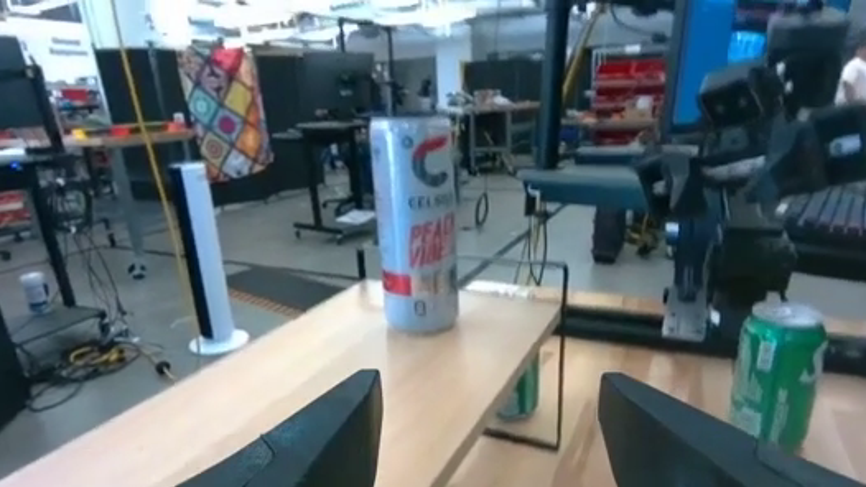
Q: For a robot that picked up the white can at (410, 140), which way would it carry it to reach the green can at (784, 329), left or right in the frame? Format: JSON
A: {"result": "right"}
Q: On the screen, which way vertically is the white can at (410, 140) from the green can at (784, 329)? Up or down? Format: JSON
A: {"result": "up"}
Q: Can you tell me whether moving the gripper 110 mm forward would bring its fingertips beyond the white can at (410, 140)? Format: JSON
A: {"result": false}
